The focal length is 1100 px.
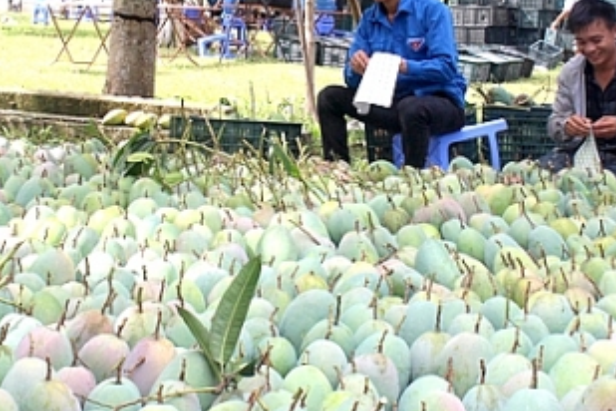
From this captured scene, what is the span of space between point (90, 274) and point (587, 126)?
6.97 ft

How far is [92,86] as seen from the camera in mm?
9189

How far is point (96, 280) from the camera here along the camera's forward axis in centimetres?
204

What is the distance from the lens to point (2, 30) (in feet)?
64.8

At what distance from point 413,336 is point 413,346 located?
3.4 inches

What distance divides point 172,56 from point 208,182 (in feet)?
35.8

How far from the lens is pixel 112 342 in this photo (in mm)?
1697

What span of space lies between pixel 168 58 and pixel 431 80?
374 inches

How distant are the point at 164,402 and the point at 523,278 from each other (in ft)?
2.78

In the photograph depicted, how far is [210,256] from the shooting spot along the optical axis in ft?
7.21

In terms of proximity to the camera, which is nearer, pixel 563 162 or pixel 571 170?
pixel 571 170

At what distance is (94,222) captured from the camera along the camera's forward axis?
97.5 inches

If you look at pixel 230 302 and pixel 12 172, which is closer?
pixel 230 302

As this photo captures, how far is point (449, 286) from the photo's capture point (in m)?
2.16

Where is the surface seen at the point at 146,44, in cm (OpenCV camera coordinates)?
(-76, -75, 510)

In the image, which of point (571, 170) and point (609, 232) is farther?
point (571, 170)

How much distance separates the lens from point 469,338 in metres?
1.73

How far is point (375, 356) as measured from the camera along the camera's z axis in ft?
5.43

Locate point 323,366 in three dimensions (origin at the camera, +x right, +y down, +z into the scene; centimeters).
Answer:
(2, 24, 166)

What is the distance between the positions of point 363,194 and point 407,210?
0.68ft

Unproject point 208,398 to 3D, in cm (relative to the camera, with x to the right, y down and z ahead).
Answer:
(-14, 27, 158)

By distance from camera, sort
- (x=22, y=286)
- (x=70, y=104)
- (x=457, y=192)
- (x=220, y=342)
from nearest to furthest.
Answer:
(x=220, y=342), (x=22, y=286), (x=457, y=192), (x=70, y=104)

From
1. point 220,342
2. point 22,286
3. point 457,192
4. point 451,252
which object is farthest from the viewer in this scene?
point 457,192
